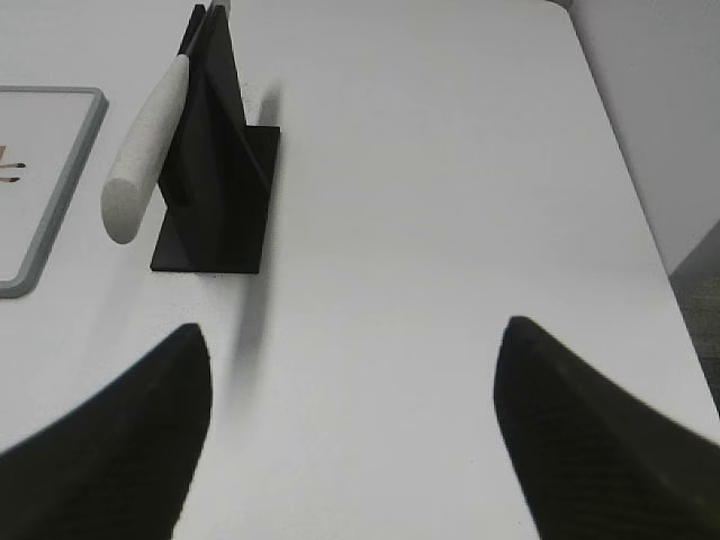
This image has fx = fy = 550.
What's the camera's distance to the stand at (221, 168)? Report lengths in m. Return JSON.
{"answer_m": 0.401}
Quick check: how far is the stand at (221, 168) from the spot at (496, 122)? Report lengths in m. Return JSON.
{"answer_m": 0.259}
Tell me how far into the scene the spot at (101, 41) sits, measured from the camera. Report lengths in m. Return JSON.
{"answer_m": 0.563}
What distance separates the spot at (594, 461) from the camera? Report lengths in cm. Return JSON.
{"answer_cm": 7.8}
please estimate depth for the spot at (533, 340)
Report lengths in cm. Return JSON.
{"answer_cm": 10.5}
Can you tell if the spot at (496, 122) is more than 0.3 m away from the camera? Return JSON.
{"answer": true}
